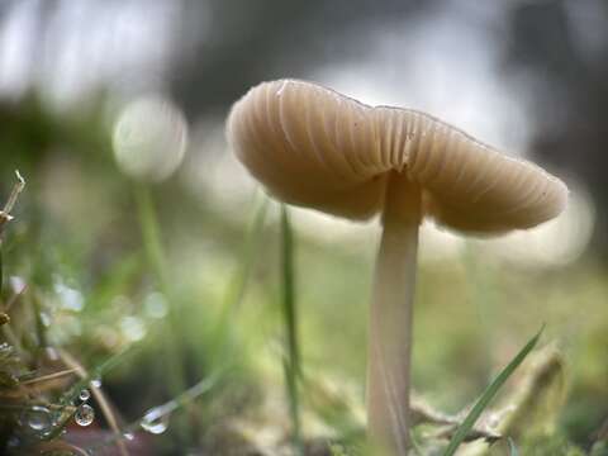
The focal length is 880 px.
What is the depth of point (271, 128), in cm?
7.8
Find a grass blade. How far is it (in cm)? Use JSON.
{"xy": [237, 286], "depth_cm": 10.2}
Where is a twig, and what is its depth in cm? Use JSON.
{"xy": [48, 376], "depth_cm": 7.3}
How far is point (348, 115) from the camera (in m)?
0.07
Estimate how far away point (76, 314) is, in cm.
9.5
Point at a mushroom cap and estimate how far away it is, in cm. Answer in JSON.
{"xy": [376, 148], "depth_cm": 7.8}
